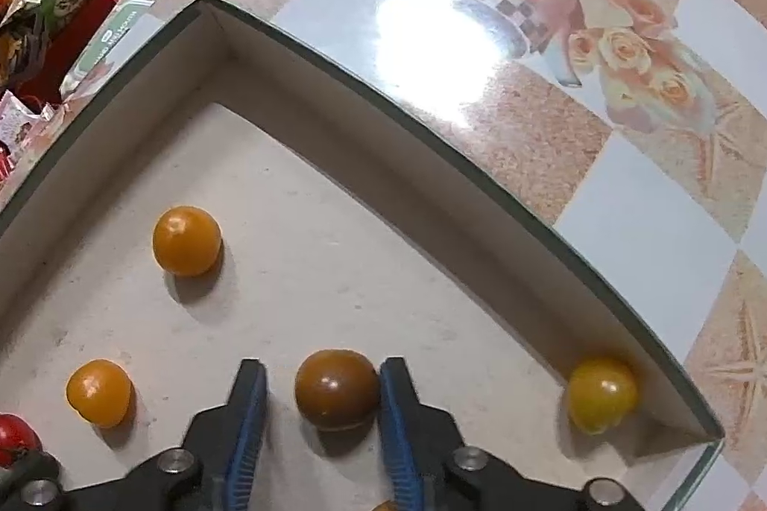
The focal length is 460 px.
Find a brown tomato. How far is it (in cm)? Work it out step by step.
Location: (337, 389)
Edge pixels: (336, 348), (336, 432)
Size in the image = 432 − 348 = 84 px
Actual size ≈ 2.2 cm
Distance = focal length × actual size / size in the image = 460 × 2.2 / 84 = 12.0 cm
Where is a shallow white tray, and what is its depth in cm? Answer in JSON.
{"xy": [226, 48], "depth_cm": 15.6}
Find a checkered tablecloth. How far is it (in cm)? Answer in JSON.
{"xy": [666, 11], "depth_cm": 13.3}
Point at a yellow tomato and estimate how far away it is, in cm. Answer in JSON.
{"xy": [601, 392], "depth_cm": 10.0}
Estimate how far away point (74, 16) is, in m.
0.385
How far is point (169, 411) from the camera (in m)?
0.138
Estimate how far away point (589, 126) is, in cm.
13.3
